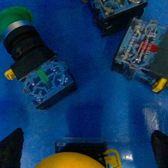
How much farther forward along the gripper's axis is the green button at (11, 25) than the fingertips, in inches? 2.1 inches
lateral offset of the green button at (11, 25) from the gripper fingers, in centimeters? left by 5.0 centimeters
